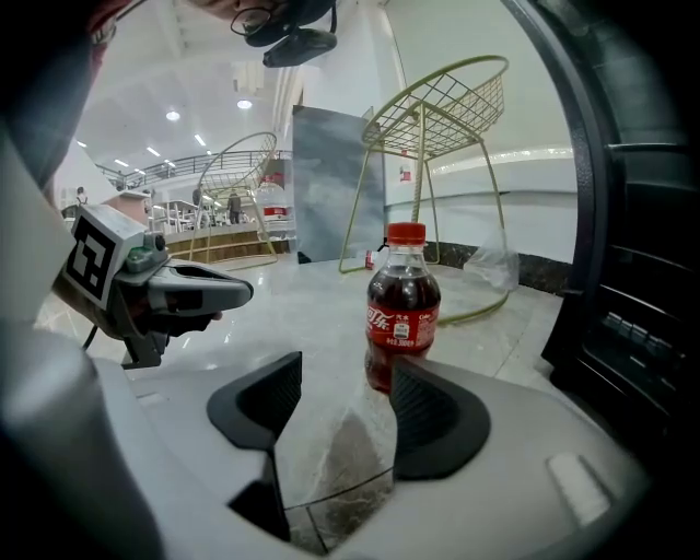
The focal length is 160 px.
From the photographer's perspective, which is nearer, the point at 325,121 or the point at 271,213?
the point at 325,121

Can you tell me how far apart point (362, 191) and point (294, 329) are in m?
0.817

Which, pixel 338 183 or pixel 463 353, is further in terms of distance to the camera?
pixel 338 183

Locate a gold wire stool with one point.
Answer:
[448,111]

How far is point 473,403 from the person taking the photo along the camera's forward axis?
39 mm

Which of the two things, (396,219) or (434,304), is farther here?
(396,219)

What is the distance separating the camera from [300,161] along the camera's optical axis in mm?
689

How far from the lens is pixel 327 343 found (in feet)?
0.760

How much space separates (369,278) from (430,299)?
424 millimetres

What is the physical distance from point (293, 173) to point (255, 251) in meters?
0.712

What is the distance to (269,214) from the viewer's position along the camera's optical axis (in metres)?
1.146

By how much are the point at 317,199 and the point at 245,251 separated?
29.18 inches

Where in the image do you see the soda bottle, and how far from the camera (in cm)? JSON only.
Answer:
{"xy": [404, 307], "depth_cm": 10.9}

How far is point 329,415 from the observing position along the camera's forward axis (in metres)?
0.126

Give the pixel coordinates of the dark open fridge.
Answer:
(645,275)

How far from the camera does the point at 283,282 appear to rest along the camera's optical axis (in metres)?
0.531

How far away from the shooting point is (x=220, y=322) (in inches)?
11.19

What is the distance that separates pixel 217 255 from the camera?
105.8cm

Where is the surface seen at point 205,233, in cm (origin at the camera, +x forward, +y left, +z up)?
(125.9, 128.9, 36.4)

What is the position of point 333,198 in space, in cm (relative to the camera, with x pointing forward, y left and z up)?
(79.9, 5.3, 37.7)
